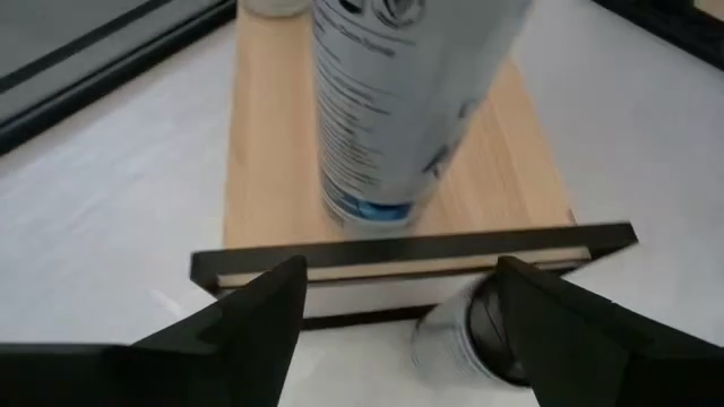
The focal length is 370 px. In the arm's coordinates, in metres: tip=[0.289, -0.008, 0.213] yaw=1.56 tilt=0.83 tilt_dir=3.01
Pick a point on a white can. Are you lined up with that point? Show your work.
White can: at (411, 52)
Going straight down, the gripper lands at: (344, 349)
Gap right in the image: about -0.005 m, ignoring height (the point only appears right of the landing spot because of the viewpoint)
Gap up in the image: about 0.036 m
Image right, in the arm's axes = (cos(yaw), sin(yaw)) = (cos(1.56), sin(1.56)) = (0.011, 1.000)
Image up, in the arm's axes = (-sin(yaw), cos(yaw)) = (-1.000, 0.011)
Move = gap right * image right + gap up * image up = -0.005 * (0.011, 1.000) + 0.036 * (-1.000, 0.011) = (-0.036, -0.005) m
Target = tip + move = (0.289, -0.008) + (-0.036, -0.005) = (0.253, -0.013) m
Length of the move = sqrt((-0.036)^2 + (-0.005)^2) = 0.036 m
Lined up (within 0.02 m)? 0.036 >= 0.02, so no
